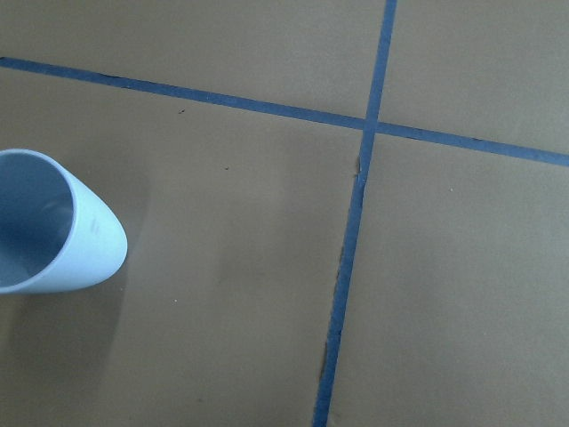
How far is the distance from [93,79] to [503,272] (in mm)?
375

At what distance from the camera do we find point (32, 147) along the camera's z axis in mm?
344

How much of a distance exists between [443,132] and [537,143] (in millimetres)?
79

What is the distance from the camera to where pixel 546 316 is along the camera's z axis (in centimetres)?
30.9

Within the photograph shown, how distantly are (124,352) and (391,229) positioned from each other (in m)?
0.224

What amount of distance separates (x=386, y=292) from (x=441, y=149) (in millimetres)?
127

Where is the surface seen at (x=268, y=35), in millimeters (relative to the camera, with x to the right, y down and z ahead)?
(-16, -159, 369)

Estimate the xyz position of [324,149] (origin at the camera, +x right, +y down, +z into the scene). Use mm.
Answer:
(32, -52, 342)

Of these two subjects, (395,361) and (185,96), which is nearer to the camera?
(395,361)

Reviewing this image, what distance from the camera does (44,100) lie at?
35.4 centimetres

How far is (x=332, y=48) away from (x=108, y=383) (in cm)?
32.6

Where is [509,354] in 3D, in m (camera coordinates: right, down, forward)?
(0.165, 0.105, 0.303)

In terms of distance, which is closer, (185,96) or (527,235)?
(527,235)

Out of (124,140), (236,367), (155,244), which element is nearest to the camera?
(236,367)

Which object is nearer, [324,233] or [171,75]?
[324,233]

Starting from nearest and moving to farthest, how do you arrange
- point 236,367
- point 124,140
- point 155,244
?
point 236,367, point 155,244, point 124,140

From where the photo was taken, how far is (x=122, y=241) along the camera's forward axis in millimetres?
310

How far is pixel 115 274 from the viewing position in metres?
0.318

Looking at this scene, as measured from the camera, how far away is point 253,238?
1.063ft

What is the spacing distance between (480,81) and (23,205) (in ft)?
1.219

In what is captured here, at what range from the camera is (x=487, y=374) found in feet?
0.983

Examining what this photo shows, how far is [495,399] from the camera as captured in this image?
295 mm

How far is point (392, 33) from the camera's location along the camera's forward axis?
369 millimetres
